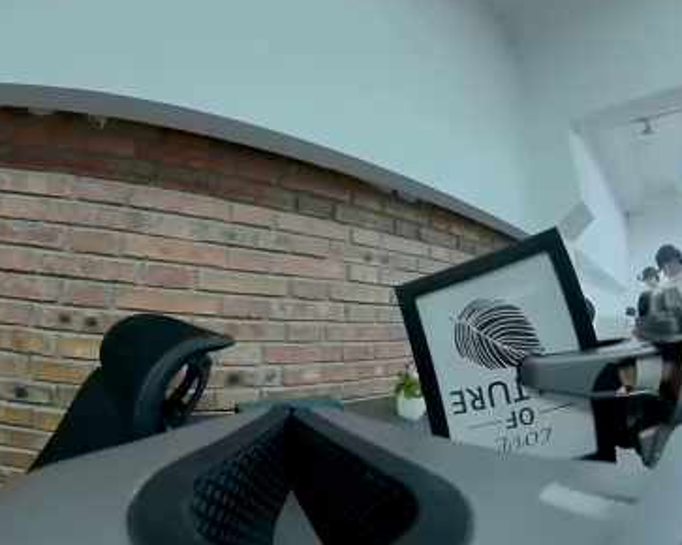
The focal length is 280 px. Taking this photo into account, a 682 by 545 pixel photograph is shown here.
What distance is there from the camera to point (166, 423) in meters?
0.31

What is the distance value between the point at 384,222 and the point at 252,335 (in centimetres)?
54.2

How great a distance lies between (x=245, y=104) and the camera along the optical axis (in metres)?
0.53

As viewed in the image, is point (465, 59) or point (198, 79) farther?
point (465, 59)

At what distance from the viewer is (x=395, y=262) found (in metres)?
0.94

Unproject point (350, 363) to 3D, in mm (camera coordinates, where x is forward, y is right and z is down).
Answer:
(823, 32, 270)

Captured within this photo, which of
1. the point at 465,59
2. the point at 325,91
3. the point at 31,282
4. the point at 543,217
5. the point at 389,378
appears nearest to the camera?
the point at 31,282

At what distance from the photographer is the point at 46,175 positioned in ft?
1.29

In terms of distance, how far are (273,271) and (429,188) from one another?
54.0 centimetres

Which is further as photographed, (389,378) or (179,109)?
(389,378)

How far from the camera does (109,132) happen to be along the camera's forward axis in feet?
1.55

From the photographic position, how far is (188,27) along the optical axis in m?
0.45

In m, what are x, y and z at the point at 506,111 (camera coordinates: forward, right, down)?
(1.226, 0.832, -0.773)

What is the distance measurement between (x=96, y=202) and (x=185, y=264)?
0.24 m

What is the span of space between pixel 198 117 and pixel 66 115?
1.088 feet

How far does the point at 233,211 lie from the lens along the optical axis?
64.2cm

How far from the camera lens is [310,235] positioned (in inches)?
30.06

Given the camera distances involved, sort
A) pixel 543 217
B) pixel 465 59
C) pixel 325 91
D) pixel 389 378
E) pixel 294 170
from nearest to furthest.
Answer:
pixel 325 91
pixel 294 170
pixel 389 378
pixel 465 59
pixel 543 217

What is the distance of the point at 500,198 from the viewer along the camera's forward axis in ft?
3.69

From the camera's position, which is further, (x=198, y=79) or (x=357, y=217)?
(x=357, y=217)

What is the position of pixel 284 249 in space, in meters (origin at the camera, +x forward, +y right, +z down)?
(0.717, -0.144, -0.061)

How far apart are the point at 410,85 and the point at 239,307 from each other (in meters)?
0.86

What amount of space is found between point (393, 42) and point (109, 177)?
3.118 ft
